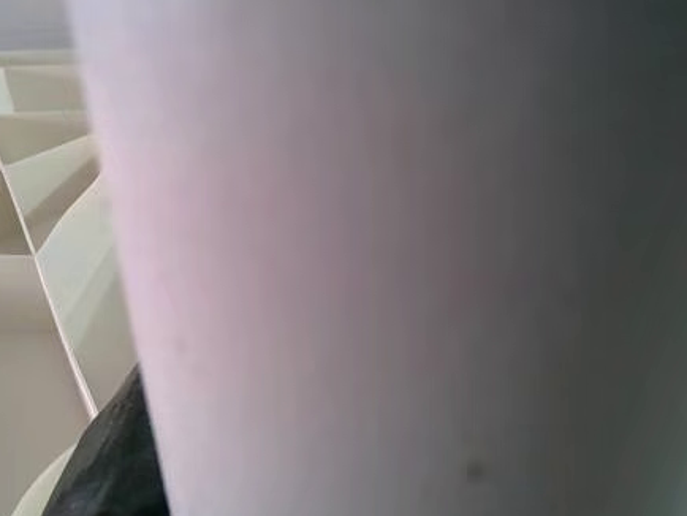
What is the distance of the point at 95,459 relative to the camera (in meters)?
0.06

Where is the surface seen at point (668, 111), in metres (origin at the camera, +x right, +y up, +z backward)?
(0.024, 0.011, -0.049)

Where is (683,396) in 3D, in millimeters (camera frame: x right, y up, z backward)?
(31, -13, -60)

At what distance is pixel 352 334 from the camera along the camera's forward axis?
0.06m

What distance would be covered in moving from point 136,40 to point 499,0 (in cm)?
3.2

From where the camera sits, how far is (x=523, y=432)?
59mm

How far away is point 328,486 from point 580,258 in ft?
0.11

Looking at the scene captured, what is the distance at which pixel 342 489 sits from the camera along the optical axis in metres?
0.06

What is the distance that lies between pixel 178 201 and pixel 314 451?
0.090 feet

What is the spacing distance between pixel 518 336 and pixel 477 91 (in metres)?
0.02

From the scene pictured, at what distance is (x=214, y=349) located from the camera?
63mm

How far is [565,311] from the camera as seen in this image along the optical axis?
0.05 meters

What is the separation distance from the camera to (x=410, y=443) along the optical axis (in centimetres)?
6.0

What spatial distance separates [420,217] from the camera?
0.169 ft

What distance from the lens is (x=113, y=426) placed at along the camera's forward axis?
0.223 feet

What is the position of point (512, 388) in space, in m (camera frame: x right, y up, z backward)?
(0.015, -0.011, -0.057)
